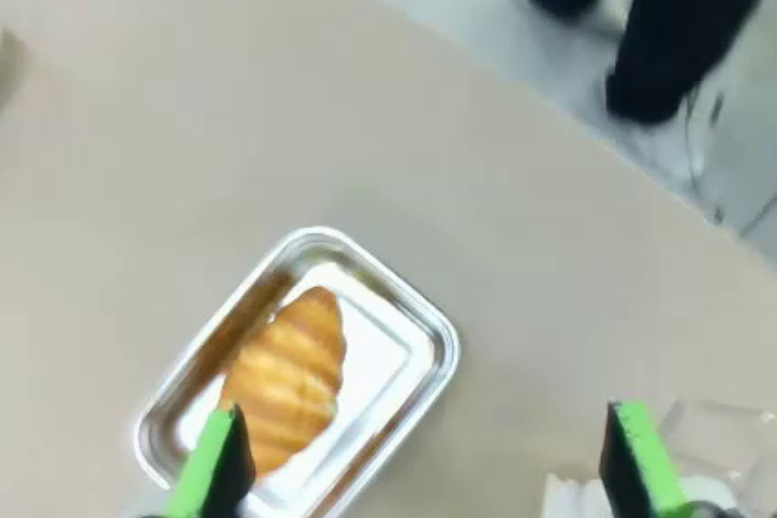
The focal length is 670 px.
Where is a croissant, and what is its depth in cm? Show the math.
Location: (283, 377)
Edge pixels: (252, 336), (330, 421)
Size in the image = √((330 − 252)² + (421 − 336)²) = 115 px
Actual size ≈ 6.9 cm
Distance = focal length × actual size / size in the image = 670 × 6.9 / 115 = 40.2 cm
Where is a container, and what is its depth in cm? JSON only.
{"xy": [403, 344], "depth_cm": 42.3}
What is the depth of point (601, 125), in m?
1.411
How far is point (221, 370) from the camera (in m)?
0.407
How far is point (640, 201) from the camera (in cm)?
44.2
